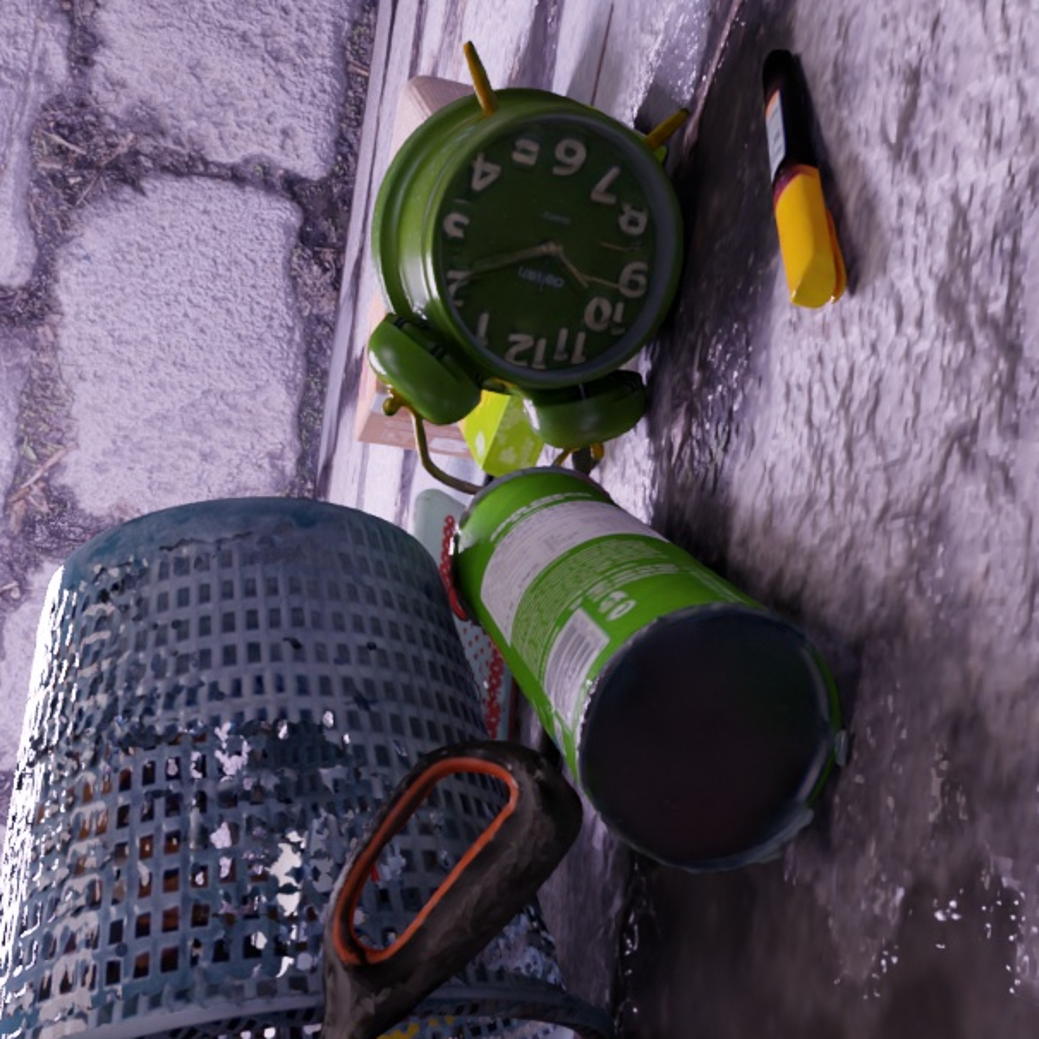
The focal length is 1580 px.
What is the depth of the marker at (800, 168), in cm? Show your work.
Edge pixels: (772, 51), (824, 307)
True size parallel to the image plane ≈ 7.7 cm
Apparent size = √((824 - 772)² + (307 - 51)²) = 261 px
Distance = focal length × true size / apparent size = 1580 × 7.7 / 261 = 46.6 cm
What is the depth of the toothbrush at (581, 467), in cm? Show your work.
Edge pixels: (581, 448), (544, 755)
True size parallel to the image plane ≈ 13.5 cm
Apparent size = √((581 - 544)² + (755 - 448)²) = 309 px
Distance = focal length × true size / apparent size = 1580 × 13.5 / 309 = 69.0 cm
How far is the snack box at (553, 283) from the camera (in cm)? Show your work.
Edge pixels: (516, 89), (497, 476)
True size parallel to the image plane ≈ 17.2 cm
Apparent size = √((516 - 497)² + (476 - 89)²) = 387 px
Distance = focal length × true size / apparent size = 1580 × 17.2 / 387 = 70.2 cm
